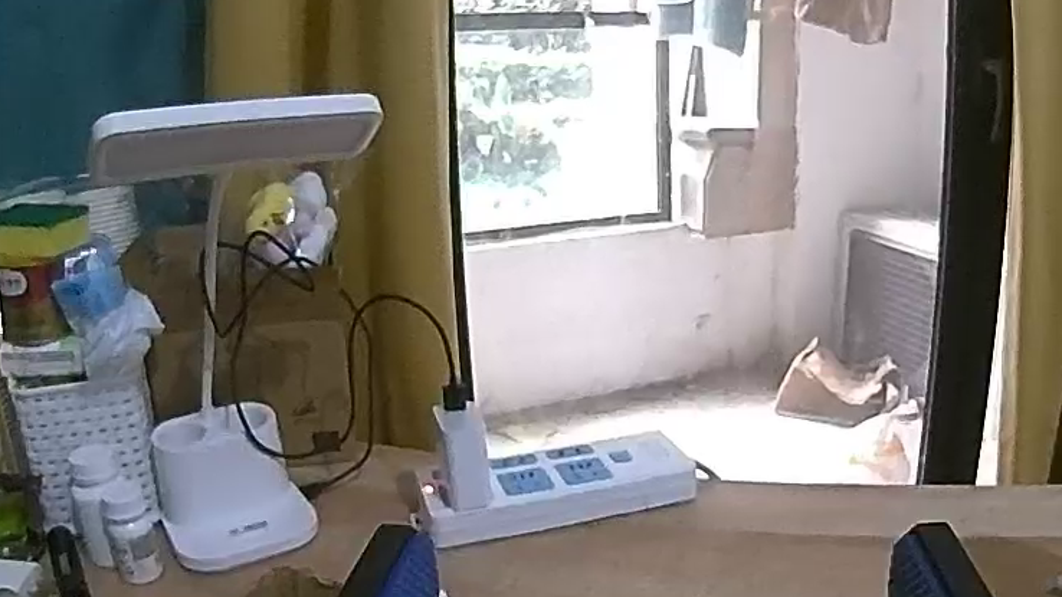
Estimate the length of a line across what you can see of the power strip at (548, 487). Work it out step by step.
Real span ≈ 19.2 cm
Opposite edges: (418, 512), (693, 460)
Span in the image = sqrt((693 - 418)^2 + (512 - 460)^2) = 280 px
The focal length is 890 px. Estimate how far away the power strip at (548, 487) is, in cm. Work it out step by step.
Depth = focal length * real span / span in the image = 890 * 19.2 / 280 = 61.0 cm
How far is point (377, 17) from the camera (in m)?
0.673
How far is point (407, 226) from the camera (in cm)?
70.8
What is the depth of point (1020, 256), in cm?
100.1
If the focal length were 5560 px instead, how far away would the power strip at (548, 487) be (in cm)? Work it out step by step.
Depth = focal length * real span / span in the image = 5560 * 19.2 / 280 = 381.3 cm
